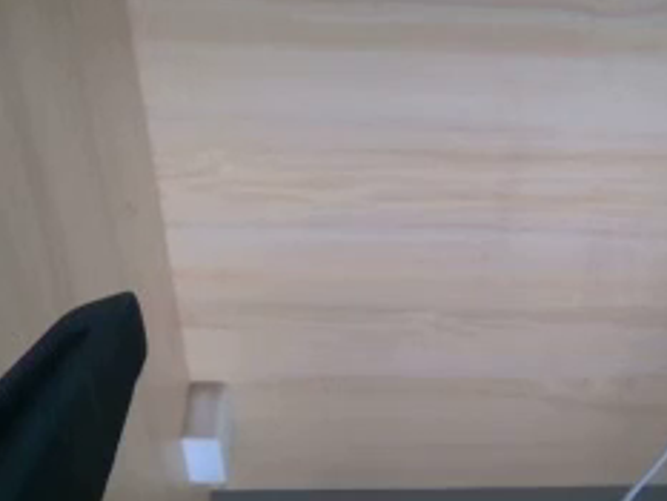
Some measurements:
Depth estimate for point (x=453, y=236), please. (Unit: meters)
I'd estimate 0.912 meters.

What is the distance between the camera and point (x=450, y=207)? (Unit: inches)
Somewhere near 35.1 inches.

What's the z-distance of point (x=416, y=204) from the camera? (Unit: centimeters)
Roughly 89.0 centimeters.

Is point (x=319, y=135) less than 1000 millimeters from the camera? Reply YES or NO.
YES

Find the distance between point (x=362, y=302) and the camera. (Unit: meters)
That's 0.965 meters.

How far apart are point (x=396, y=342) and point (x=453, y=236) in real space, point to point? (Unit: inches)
It's about 5.7 inches.

